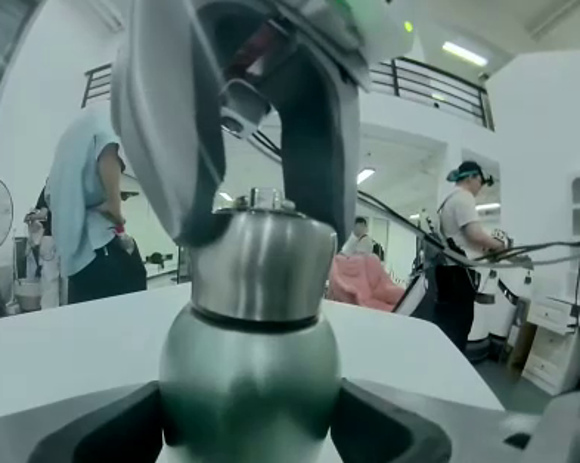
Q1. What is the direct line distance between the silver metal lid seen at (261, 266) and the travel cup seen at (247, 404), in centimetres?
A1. It's about 4.9 cm.

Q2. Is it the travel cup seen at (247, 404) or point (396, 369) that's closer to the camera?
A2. Closer: the travel cup seen at (247, 404)

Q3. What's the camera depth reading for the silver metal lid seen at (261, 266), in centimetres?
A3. About 6.7 cm from the camera.

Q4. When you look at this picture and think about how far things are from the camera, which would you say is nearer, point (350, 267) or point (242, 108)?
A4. Point (242, 108) is the nearer one.

